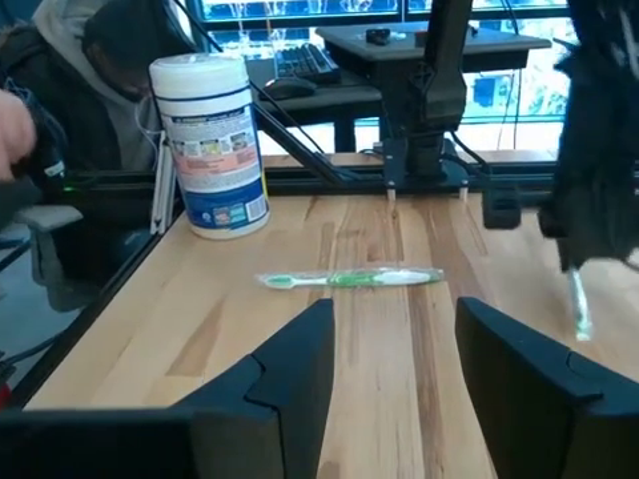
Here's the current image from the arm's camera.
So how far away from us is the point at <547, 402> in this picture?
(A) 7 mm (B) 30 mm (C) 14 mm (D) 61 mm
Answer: (D)
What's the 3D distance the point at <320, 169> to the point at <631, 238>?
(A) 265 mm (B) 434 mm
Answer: (B)
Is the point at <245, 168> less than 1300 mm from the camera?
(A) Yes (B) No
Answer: (A)
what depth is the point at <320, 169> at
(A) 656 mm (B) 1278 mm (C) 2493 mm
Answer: (A)
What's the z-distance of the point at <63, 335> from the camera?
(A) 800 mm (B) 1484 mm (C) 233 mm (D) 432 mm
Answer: (D)
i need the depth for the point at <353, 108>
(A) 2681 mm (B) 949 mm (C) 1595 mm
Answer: (B)
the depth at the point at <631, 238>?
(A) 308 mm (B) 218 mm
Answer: (A)
